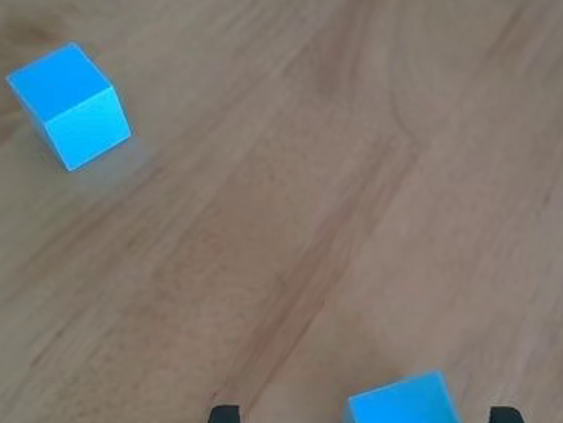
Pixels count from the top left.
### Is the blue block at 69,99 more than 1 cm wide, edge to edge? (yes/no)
yes

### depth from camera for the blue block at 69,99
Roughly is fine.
0.23 m

